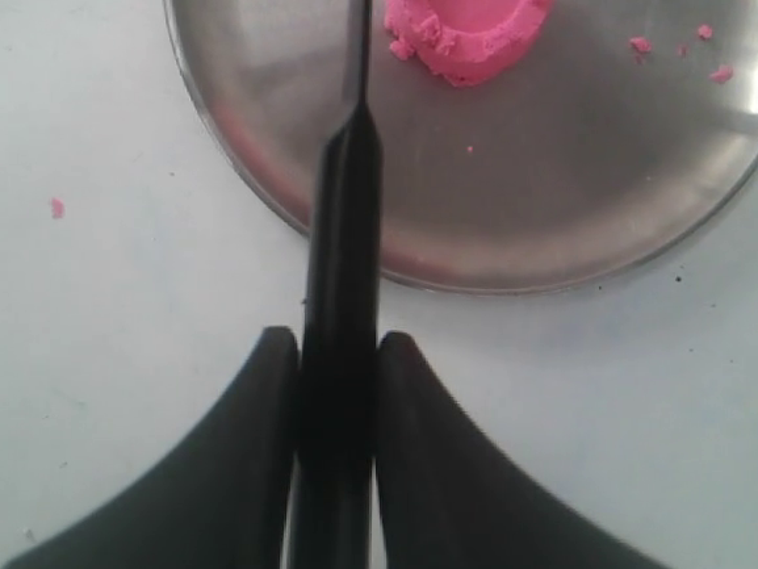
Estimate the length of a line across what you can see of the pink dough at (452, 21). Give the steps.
Real span ≈ 6.2 cm
Edge pixels: (385, 21), (543, 21)
Span in the image = 543 - 385 = 158 px
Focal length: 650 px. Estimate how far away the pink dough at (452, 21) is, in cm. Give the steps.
Depth = focal length × real span / span in the image = 650 × 6.2 / 158 = 25.5 cm
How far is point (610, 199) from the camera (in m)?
0.265
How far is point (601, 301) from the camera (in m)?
0.273
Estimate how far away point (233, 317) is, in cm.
27.1
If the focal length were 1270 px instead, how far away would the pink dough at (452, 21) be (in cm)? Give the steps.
Depth = focal length × real span / span in the image = 1270 × 6.2 / 158 = 49.8 cm
